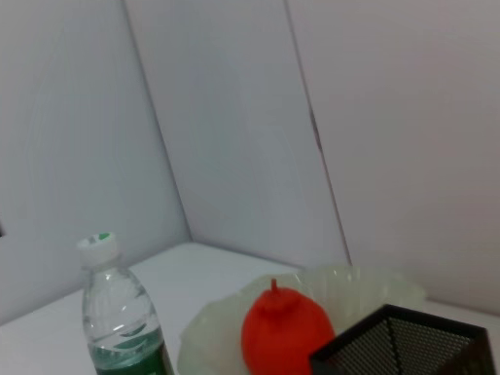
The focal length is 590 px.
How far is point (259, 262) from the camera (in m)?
0.84
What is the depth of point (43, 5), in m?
0.90
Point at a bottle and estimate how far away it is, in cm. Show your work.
Position in the image: (121, 317)
Endpoints: (82, 319), (150, 300)
Apparent size = sqrt((150 - 82)^2 + (319 - 300)^2) = 71 px
Physical size: about 5.5 cm
Distance = focal length * physical size / apparent size = 590 * 5.5 / 71 = 45.7 cm
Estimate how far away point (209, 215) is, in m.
0.95
